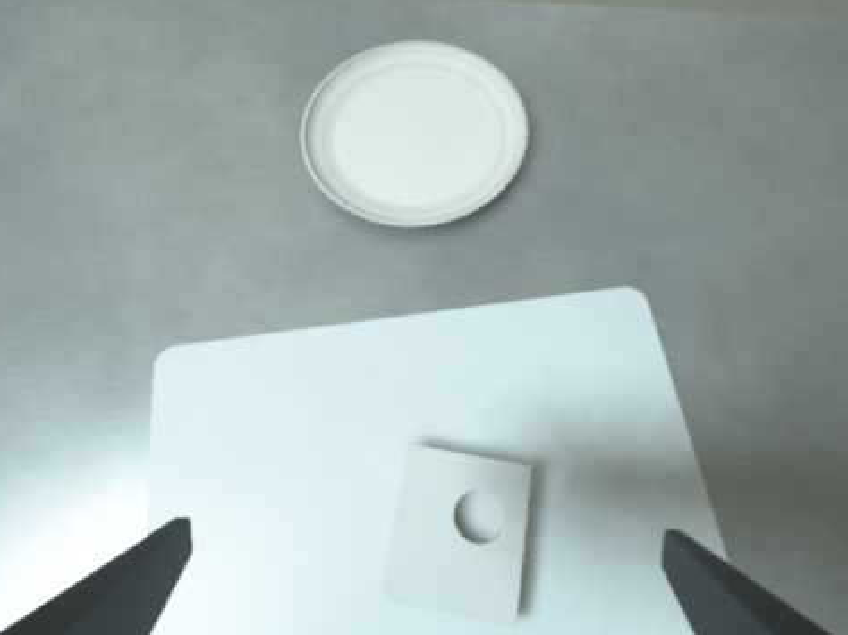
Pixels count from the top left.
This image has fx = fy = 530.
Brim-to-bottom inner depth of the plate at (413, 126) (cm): 1 cm
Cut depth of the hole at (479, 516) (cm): 1 cm
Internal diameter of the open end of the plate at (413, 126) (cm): 15 cm
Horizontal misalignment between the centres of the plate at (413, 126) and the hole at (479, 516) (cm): 25 cm
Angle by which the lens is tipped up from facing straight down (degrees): 20°
